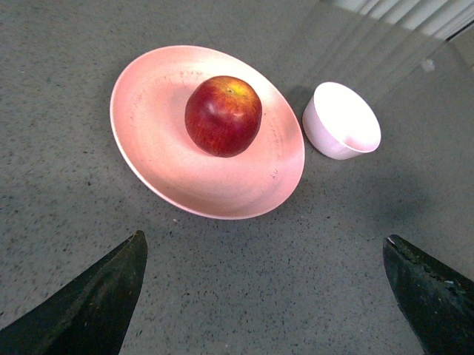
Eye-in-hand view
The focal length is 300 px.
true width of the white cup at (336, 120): 11.3 cm
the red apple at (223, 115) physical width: 7.4 cm
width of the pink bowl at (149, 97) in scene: 21.1 cm
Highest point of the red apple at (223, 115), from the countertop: 7.0 cm
